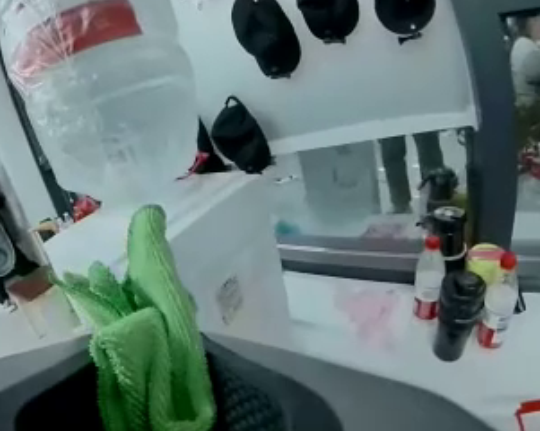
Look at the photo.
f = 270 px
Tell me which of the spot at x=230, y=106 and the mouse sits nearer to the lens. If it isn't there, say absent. absent
